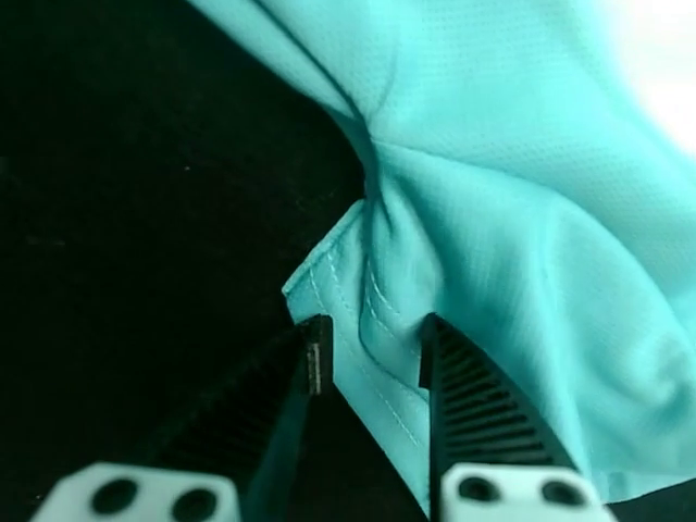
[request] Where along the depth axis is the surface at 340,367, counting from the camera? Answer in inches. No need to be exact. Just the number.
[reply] 6
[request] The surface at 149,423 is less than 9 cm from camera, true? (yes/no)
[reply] No
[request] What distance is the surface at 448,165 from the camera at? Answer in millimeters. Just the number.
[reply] 116
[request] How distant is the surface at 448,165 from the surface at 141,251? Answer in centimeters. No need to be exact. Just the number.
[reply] 9
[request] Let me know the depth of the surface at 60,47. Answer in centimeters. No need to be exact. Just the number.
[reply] 12
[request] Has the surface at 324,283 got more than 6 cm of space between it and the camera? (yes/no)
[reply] Yes
